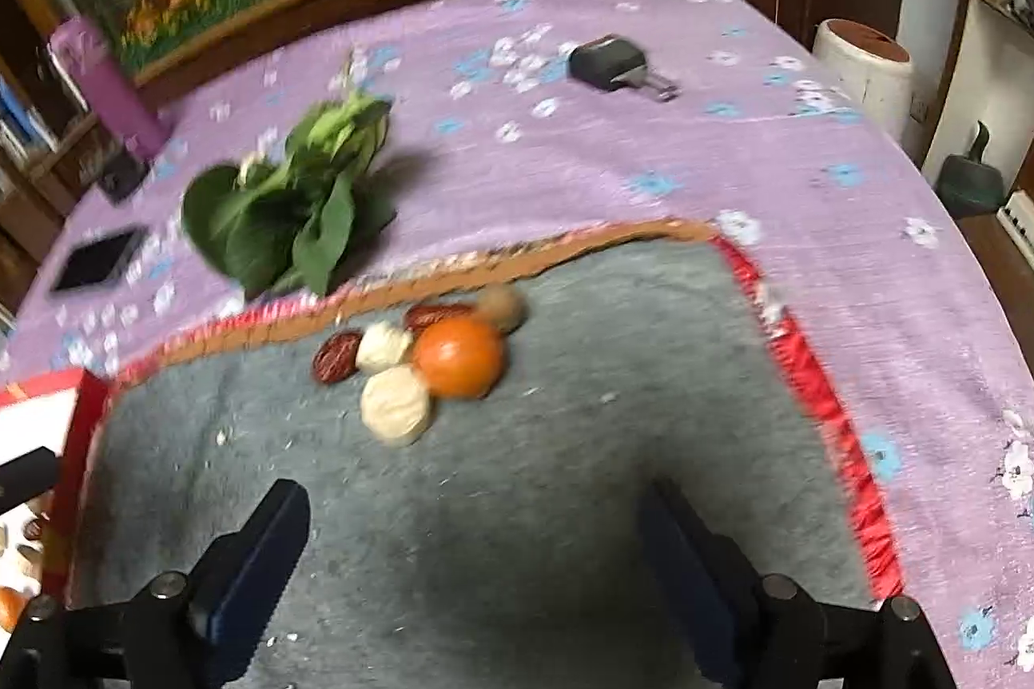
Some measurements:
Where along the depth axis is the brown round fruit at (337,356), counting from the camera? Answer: That's 21.6 centimeters.
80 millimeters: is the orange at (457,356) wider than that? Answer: No
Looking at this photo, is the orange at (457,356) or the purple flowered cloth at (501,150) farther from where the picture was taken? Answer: That's the purple flowered cloth.
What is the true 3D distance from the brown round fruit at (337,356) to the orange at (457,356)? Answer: About 6.3 centimeters, straight-line.
